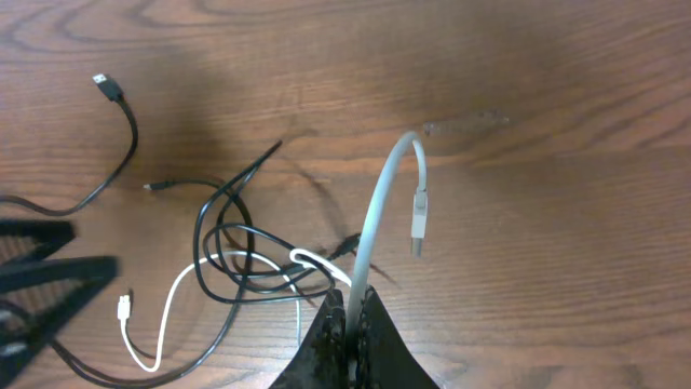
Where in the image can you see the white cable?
(377, 205)

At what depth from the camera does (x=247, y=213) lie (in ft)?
1.210

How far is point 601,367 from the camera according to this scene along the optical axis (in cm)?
29.1

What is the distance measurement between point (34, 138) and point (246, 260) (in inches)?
12.93

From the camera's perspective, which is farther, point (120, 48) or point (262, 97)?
point (120, 48)

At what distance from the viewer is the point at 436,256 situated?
0.330m

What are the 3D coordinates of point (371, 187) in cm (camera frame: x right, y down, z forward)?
(3.0, -0.6, 35.2)

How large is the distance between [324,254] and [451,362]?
15.1 centimetres

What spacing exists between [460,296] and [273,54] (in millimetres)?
324

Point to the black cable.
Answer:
(205, 233)

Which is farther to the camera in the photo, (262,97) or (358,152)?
(262,97)

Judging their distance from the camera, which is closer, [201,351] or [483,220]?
[483,220]

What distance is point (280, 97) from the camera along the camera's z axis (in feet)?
1.271

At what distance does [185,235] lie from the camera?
37.7cm

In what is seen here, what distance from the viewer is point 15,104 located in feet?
1.475

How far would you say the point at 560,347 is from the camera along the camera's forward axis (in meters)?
0.299

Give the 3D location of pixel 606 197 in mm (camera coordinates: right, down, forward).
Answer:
(240, 4, 315)

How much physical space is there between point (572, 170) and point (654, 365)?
173mm

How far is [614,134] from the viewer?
0.324 meters
